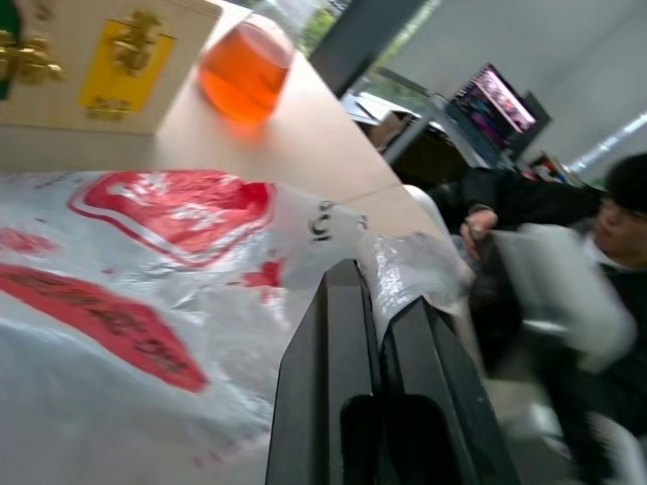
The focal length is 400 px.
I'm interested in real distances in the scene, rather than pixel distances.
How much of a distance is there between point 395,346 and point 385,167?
50.9cm

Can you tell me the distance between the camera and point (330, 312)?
70 mm

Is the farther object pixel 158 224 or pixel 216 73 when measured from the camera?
pixel 216 73

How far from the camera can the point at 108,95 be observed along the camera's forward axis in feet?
0.815

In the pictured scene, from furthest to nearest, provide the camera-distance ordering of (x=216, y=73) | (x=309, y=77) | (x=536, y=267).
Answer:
(x=309, y=77) → (x=216, y=73) → (x=536, y=267)

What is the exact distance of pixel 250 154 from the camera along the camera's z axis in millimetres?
379

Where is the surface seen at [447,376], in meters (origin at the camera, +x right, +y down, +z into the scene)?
(0.019, 0.021, 0.062)

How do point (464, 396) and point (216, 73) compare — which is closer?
point (464, 396)

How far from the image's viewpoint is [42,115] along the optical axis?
232 mm

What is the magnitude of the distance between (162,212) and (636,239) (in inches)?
39.34

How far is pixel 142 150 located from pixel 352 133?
1.061 ft

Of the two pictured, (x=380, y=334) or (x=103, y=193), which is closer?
(x=380, y=334)

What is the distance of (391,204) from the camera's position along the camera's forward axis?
503 millimetres

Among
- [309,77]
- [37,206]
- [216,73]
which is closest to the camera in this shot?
[37,206]

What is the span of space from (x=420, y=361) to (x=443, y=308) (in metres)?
0.021

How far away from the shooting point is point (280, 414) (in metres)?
0.062

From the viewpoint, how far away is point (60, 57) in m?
0.209

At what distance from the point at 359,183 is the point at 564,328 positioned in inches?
15.26

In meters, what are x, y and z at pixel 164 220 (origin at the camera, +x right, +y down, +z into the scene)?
(-0.087, -0.013, 0.219)

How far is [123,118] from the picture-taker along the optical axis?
0.271 meters

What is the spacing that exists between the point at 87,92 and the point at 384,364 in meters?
0.254

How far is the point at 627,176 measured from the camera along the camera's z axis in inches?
34.09

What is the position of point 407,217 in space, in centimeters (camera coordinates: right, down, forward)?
(10.9, -3.3, 51.1)
